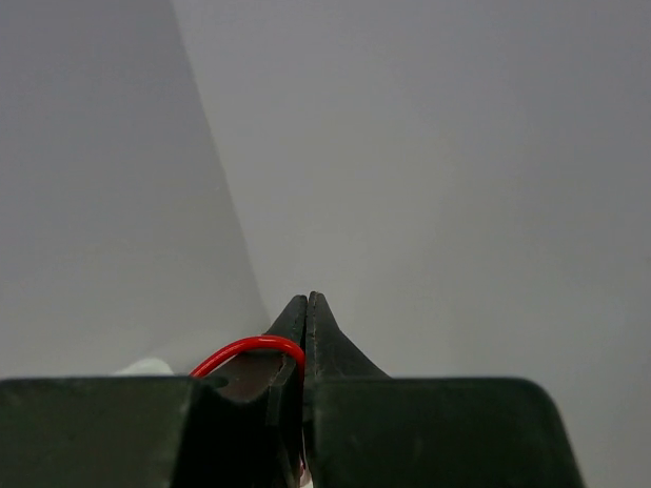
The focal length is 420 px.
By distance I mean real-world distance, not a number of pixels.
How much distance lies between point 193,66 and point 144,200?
16.4cm

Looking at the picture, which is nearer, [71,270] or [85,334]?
[71,270]

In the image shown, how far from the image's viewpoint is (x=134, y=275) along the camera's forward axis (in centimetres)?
53.5

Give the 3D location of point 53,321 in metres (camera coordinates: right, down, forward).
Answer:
(-0.328, 0.093, 0.494)

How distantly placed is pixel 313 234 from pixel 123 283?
27.9cm

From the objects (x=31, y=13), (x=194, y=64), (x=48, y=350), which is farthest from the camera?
(x=48, y=350)

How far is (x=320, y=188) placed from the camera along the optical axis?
0.362m

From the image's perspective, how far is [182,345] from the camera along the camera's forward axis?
664 millimetres

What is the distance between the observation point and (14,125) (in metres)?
0.370

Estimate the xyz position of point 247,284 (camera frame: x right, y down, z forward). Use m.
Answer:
(-0.129, 0.067, 0.685)

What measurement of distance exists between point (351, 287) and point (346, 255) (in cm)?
4.2

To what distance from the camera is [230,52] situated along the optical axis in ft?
1.201

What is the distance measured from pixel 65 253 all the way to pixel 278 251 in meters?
0.241

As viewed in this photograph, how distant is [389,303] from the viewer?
14.64 inches

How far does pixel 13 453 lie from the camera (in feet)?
0.099

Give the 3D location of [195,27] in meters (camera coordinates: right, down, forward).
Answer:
(-0.122, -0.204, 0.390)

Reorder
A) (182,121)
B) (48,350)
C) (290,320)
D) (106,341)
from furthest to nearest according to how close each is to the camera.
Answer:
(106,341)
(48,350)
(182,121)
(290,320)

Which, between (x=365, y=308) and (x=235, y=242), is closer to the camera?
(x=365, y=308)

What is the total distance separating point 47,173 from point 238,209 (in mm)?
223

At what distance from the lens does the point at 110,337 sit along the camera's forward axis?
561 millimetres

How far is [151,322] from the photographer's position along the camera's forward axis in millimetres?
595

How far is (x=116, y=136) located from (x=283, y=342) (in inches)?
16.44
